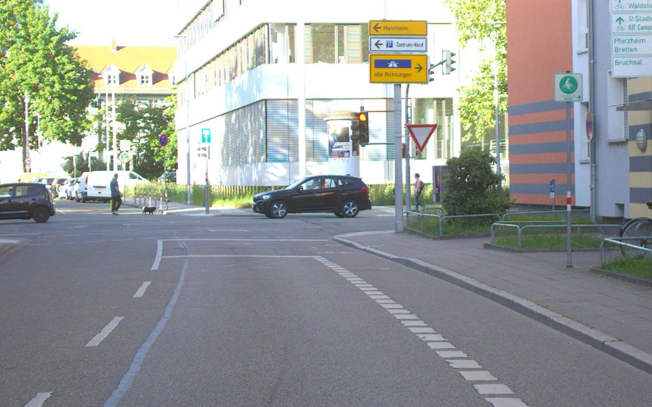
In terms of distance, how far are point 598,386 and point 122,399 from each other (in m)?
3.43

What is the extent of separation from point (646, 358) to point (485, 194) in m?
23.0

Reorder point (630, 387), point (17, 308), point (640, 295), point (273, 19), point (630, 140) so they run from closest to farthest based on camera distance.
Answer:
point (630, 387) < point (640, 295) < point (17, 308) < point (630, 140) < point (273, 19)

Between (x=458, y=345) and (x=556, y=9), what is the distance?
28.3 metres

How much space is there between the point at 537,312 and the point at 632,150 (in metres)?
11.9

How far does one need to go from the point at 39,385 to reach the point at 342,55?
67.8m

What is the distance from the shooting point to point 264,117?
77.6m

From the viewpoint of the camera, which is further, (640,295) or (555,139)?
(555,139)

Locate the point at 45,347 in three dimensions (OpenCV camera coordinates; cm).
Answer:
(-256, 131, 1353)

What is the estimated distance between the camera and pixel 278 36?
7394cm

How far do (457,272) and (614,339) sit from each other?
30.4 ft

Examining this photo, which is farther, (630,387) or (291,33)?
(291,33)

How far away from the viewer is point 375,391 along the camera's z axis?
10290 millimetres

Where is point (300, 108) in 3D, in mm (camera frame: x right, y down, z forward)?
(-1278, -4697, 73141)

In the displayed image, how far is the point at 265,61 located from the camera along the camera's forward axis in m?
77.7

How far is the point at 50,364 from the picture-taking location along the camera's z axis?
1213 centimetres

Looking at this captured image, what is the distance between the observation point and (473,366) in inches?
461

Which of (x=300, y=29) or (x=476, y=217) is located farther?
(x=300, y=29)

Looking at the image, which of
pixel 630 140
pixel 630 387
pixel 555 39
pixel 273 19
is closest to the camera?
pixel 630 387

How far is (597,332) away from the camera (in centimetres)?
1389

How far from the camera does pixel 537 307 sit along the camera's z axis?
1649 cm

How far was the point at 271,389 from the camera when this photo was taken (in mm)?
10493

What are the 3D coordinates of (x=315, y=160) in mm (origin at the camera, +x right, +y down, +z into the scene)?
(-489, -1989, 69229)
